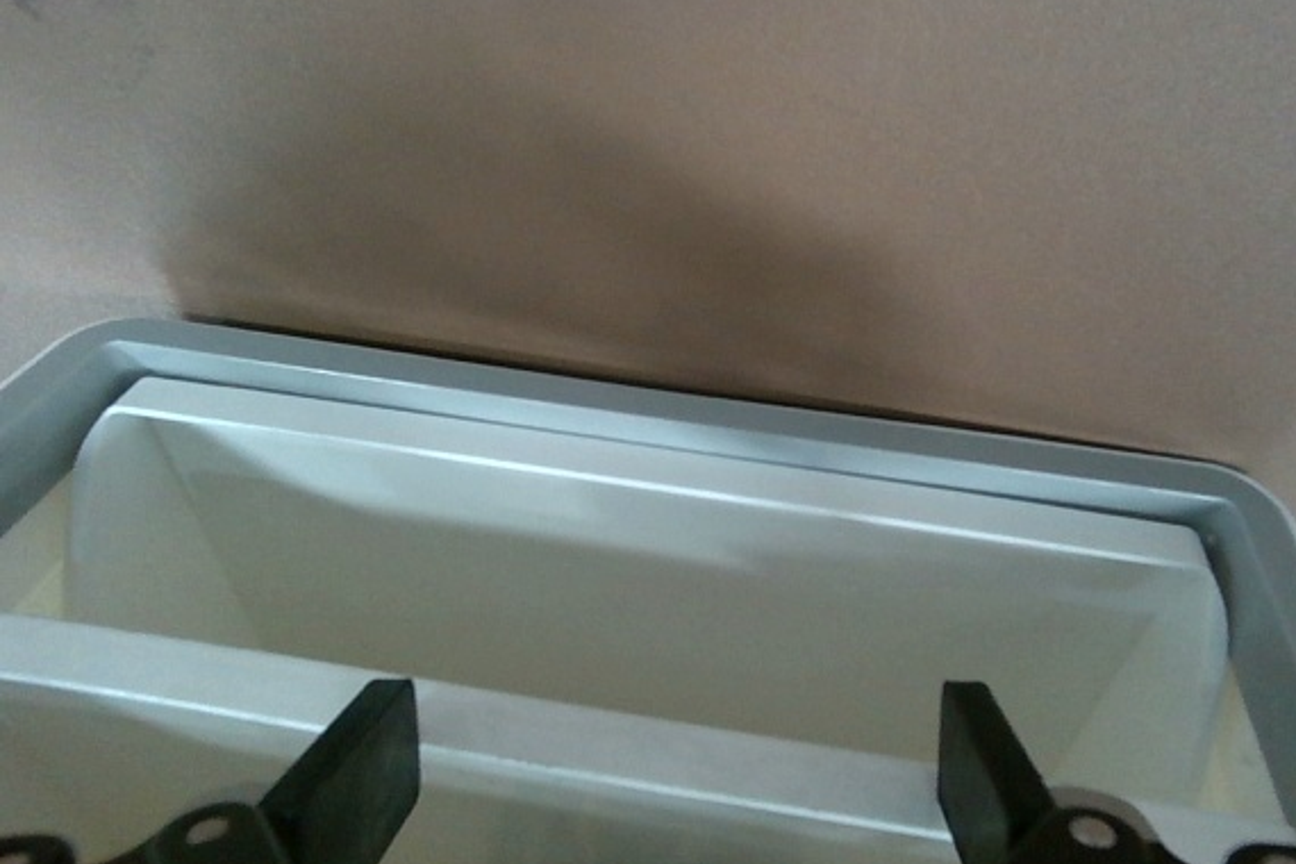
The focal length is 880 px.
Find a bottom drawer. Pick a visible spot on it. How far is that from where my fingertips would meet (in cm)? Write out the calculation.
Where the fingertips would meet: pixel (679, 731), depth ≈ 16.4 cm
Bottom drawer: pixel (660, 551), depth ≈ 20.7 cm
Forward = object depth - fingertip depth = 20.7 - 16.4 = 4.3 cm
Right of the fingertips ≈ -0.7 cm
Down from the fingertips ≈ -2.6 cm
Straight-line distance = sqrt(forward^2 + right^2 + down^2) = sqrt(4.3^2 + (-0.7)^2 + (-2.6)^2) = 5.1 cm
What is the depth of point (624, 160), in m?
0.173
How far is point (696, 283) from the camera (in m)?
0.190
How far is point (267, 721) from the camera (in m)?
0.149
